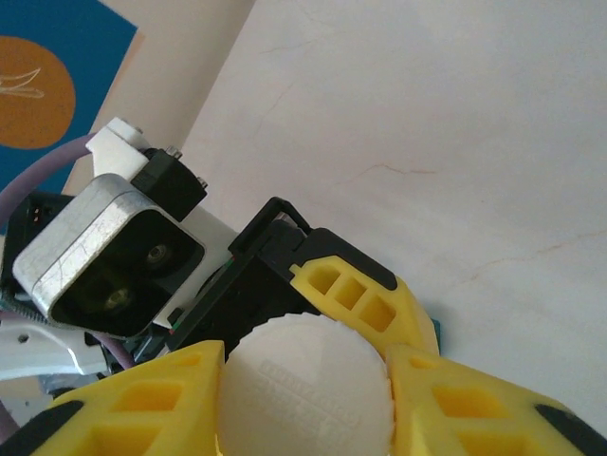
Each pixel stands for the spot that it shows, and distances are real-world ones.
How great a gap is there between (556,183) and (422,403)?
30.1cm

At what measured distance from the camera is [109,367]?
9.79 inches

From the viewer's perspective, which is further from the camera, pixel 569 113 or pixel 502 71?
pixel 502 71

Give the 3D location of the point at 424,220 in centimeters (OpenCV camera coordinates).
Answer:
(11.7, -0.7, 35.6)

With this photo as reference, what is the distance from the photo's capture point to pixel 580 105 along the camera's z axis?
0.299m

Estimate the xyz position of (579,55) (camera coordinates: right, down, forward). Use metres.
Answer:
(0.233, -0.144, 0.309)

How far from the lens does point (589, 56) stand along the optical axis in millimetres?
305

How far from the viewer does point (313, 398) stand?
0.254 ft

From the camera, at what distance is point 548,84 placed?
319 millimetres

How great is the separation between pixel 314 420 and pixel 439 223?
0.301 meters

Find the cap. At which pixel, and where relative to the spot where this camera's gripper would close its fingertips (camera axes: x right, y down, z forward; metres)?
(308, 389), offset (0.000, 0.000, -0.016)

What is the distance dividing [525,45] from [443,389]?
0.380 m

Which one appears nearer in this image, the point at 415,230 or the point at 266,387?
the point at 266,387

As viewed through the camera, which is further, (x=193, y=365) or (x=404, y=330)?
(x=404, y=330)

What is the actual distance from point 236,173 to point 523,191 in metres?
0.382

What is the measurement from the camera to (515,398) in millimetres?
65

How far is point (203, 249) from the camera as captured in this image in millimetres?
133

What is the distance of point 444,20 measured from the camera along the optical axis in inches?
15.90
